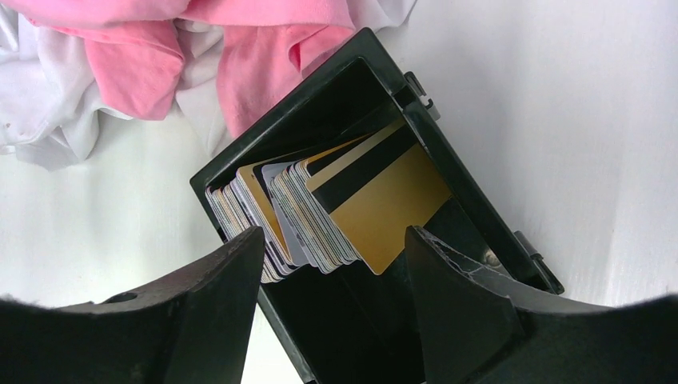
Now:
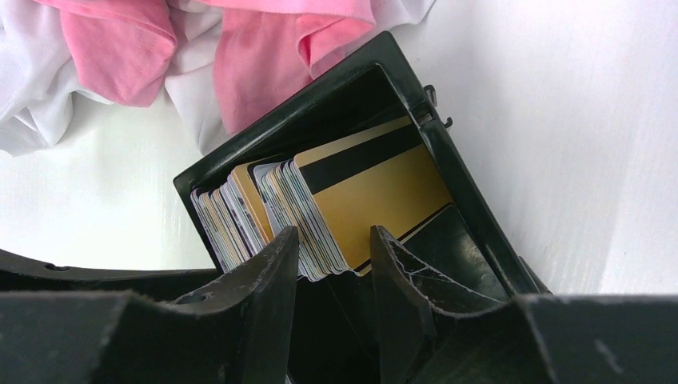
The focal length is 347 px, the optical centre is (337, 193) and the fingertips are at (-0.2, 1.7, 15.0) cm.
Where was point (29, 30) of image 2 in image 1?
[60, 58]
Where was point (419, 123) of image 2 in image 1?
[403, 108]
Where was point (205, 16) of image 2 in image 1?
[209, 34]
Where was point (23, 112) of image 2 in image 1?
[56, 130]
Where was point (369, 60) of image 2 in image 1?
[353, 55]
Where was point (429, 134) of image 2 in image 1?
[412, 116]
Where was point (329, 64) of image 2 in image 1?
[316, 65]
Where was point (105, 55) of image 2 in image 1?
[123, 76]
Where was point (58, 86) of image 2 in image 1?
[85, 105]
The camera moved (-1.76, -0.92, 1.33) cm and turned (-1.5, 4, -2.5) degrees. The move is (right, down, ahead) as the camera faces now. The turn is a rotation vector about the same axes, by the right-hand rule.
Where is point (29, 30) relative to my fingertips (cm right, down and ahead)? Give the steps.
In image 1: (60, 58)
Lens distortion: small
Without the rotation = (60, 58) rotated by (1.5, -4, 2.5) degrees = (21, 25)
Disparity in x = 21 − 29 = -8 px, too small to triangulate
Depth by eye ≈ 20.0 cm
Right of the camera ≈ -17.9 cm
Down from the camera ≈ -9.5 cm
Offset = (right, down, depth) − fingertips = (-17.9, -9.5, 20.0) − (-0.2, 1.7, 15.0) = (-17.7, -11.2, 5.0) cm
Between the fingers? no
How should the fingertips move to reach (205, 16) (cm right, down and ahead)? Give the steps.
In image 1: (209, 34)
Lens distortion: small
Without the rotation = (209, 34) rotated by (1.5, -4, 2.5) degrees = (186, 12)
Disparity in x = 186 − 205 = -19 px
Pixels from centre = 186 − 337 = -151 px
Depth = (focal length × move right − pixels from centre × move ahead) / disparity = (347 × (-1.76) − (-151) × 1.33) / (-19) = (-610.72 − (-200.83)) / (-19) = -409.89 / (-19) = 21.6 cm
Right of the camera = (x − centre x) × depth / focal length = (205 − 337) × 21.6 / 347 = -8.2 cm
Down from the camera = (y − centre y) × depth / focal length = (16 − 193) × 21.6 / 347 = -11.0 cm
Offset = (right, down, depth) − fingertips = (-8.2, -11.0, 21.6) − (-0.2, 1.7, 15.0) = (-8.0, -12.7, 6.6) cm
Between the fingers? no
